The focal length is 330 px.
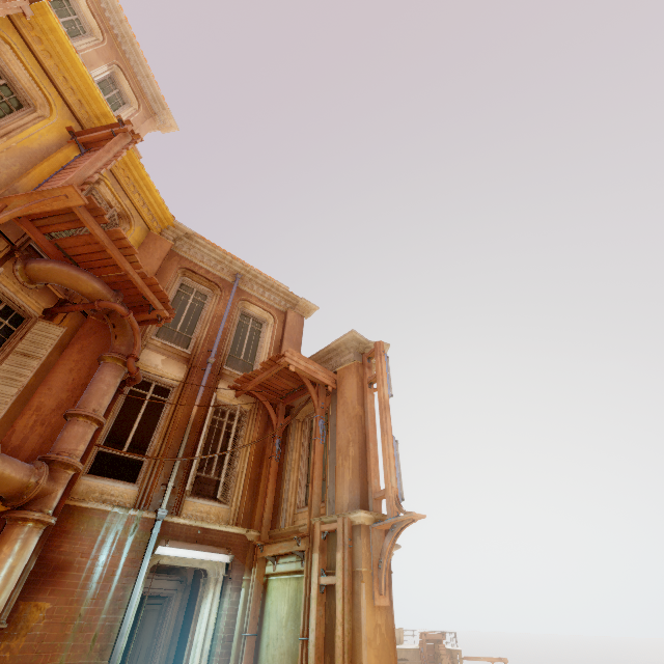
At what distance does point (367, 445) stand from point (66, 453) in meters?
5.95

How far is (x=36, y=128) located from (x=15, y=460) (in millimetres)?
7041

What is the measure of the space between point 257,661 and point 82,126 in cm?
1310

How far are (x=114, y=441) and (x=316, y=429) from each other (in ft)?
34.6

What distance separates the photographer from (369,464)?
7.34 metres

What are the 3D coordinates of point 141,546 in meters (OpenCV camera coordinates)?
(-3.87, 4.35, 6.74)

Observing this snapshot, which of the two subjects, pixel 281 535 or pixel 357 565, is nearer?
pixel 357 565

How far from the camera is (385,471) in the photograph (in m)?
6.80

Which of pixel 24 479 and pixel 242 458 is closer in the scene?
pixel 24 479

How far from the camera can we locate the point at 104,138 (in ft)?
27.0

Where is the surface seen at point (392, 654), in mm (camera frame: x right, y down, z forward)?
(1003, 5325, 5488)

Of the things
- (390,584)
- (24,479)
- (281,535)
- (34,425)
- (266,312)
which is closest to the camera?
(24,479)

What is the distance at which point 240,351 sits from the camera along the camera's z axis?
11523mm

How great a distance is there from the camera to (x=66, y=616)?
5.64 meters

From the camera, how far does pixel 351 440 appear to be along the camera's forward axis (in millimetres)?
7930

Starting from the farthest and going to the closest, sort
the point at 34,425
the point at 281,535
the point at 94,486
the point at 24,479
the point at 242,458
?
the point at 242,458
the point at 281,535
the point at 94,486
the point at 34,425
the point at 24,479

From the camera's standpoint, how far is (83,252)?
7211 mm

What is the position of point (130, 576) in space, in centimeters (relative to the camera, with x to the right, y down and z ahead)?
(-390, 472, 641)

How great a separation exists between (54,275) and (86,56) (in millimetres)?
10126

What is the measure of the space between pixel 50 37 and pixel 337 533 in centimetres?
1248

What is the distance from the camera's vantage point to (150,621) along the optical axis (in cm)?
865

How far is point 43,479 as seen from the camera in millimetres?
5539

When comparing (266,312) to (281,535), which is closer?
(281,535)
